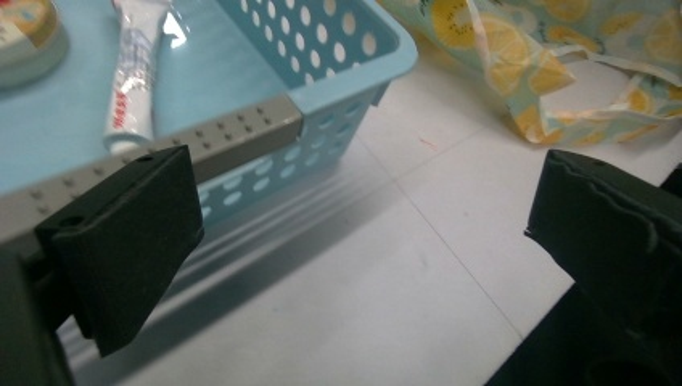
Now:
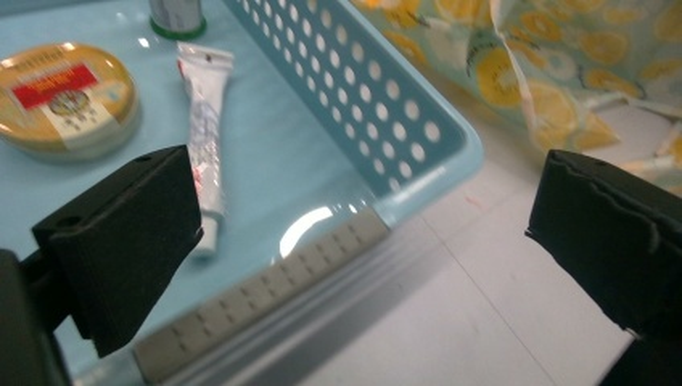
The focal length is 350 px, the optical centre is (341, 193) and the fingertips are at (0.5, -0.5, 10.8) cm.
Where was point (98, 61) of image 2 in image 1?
out of view
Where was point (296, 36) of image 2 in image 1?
out of view
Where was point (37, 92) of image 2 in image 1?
out of view
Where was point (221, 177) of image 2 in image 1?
[151, 102]
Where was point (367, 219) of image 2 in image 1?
[278, 103]
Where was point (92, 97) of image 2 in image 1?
[2, 15]
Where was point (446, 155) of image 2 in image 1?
[372, 54]
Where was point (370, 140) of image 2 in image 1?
[299, 53]
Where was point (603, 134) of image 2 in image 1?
[558, 72]
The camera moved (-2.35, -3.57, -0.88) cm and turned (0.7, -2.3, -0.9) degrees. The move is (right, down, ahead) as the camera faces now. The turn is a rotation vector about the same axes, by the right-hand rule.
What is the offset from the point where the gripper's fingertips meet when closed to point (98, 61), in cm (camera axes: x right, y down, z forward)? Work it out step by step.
In image 1: out of view, so can't triangulate
Estimated depth ≈ 20.0 cm
Right of the camera = (x - centre x) * depth / focal length = (98 - 341) * 20.0 / 350 = -13.9 cm
Down from the camera = (y - centre y) * depth / focal length = (61 - 193) * 20.0 / 350 = -7.5 cm
From the fingertips = (right, down, depth) - fingertips = (-13.9, -7.5, 20.0) - (0.5, -0.5, 10.8) = (-14.4, -7.0, 9.2) cm
Would closing now pinch that exact spot? no
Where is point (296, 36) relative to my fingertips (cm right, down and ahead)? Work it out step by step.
In image 1: out of view, so can't triangulate
Estimated depth ≈ 22.2 cm
Right of the camera = (x - centre x) * depth / focal length = (296 - 341) * 22.2 / 350 = -2.9 cm
Down from the camera = (y - centre y) * depth / focal length = (36 - 193) * 22.2 / 350 = -10.0 cm
From the fingertips = (right, down, depth) - fingertips = (-2.9, -10.0, 22.2) - (0.5, -0.5, 10.8) = (-3.4, -9.5, 11.4) cm
Would closing now pinch that exact spot? no
